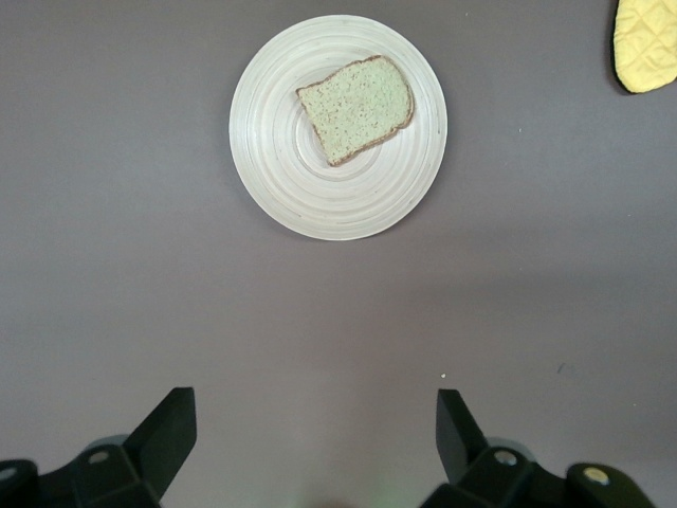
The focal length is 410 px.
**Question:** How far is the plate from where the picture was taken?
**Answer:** 610 mm

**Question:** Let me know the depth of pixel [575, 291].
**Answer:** 635 mm

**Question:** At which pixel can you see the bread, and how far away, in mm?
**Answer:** [357, 106], 567 mm

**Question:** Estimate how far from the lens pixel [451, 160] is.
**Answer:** 612 mm

